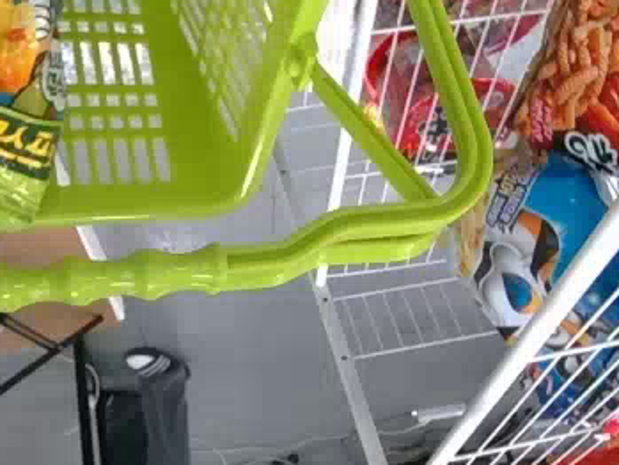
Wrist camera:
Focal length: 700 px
What distance is there between the surface at (142, 391) and the surface at (399, 132)?
A: 610.4 centimeters
B: 333.9 centimeters
C: 182.7 centimeters
-> C: 182.7 centimeters
What depth does the camera see the surface at (614, 112) at?
A: 36.2 centimeters
B: 23.9 centimeters
C: 55.0 centimeters
D: 83.4 centimeters
-> C: 55.0 centimeters
How far does the camera sit from the surface at (579, 238)?
A: 39.4 centimeters
B: 60.9 centimeters
-> B: 60.9 centimeters
Compute the depth of the surface at (490, 228) in camera coordinates.
A: 32.0 centimeters
B: 66.3 centimeters
C: 137.5 centimeters
-> B: 66.3 centimeters
Checking: how far is the surface at (490, 228) from the surface at (460, 220)?
A: 4.7 centimeters
B: 7.5 centimeters
C: 2.9 centimeters
D: 1.8 centimeters
-> A: 4.7 centimeters
Is the surface at (142, 391) at a shallower depth than the surface at (543, 213)?
A: Yes
B: No
-> B: No
